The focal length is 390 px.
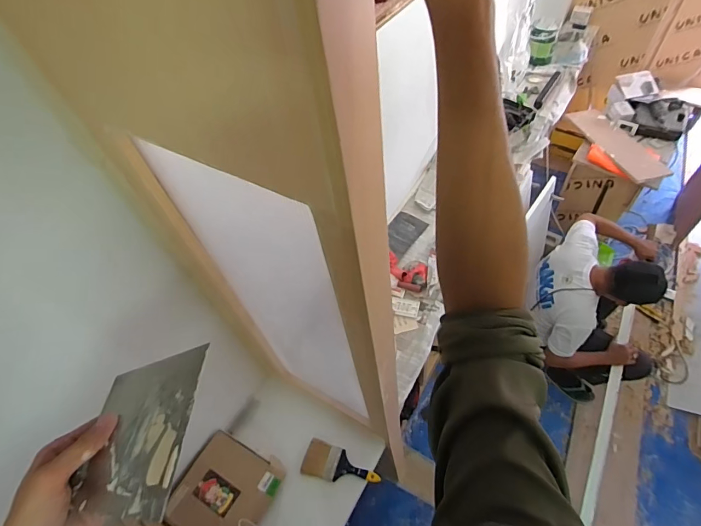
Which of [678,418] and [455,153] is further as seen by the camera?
[678,418]

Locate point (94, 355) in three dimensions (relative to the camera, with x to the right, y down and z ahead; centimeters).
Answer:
(-57.3, 20.8, 94.8)

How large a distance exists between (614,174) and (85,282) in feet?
8.625

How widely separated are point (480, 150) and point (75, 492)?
41.6 centimetres

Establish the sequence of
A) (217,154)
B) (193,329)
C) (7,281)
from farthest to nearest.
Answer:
(193,329) > (7,281) > (217,154)

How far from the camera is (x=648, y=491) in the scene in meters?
1.845

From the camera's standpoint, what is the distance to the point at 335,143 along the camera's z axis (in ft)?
1.095

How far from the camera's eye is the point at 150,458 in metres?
0.338

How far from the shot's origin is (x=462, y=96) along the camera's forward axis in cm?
25.5

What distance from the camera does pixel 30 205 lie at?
84.9cm

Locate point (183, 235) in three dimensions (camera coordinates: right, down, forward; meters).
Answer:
(-0.342, -0.058, 0.853)

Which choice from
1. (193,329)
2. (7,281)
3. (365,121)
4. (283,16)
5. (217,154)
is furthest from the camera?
(193,329)

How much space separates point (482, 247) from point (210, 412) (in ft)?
4.274

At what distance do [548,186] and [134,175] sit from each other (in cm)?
210.0

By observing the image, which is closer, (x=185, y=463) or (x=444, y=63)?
(x=444, y=63)

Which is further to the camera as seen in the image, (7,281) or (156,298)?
(156,298)

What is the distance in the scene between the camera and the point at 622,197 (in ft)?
7.703

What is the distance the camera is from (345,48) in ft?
0.958

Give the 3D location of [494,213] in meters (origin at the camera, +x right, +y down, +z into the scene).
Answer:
(0.109, -0.037, 0.286)

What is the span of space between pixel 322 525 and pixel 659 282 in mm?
1496

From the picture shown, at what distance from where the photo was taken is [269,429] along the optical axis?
4.633ft

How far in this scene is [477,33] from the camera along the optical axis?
224mm

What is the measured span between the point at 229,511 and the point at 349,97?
131.5 cm
